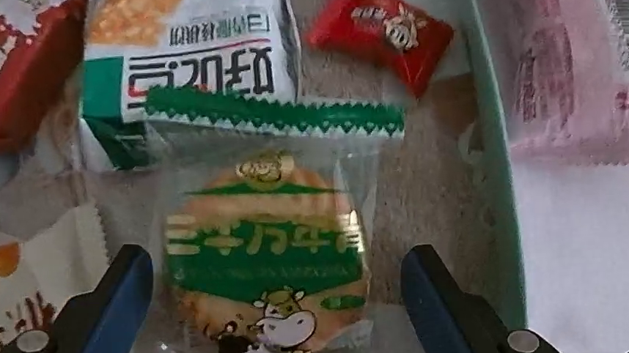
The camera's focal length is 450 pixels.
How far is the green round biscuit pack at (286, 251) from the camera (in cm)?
11.1
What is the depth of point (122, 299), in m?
0.091
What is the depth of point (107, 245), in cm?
13.4
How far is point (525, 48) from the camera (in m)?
0.110
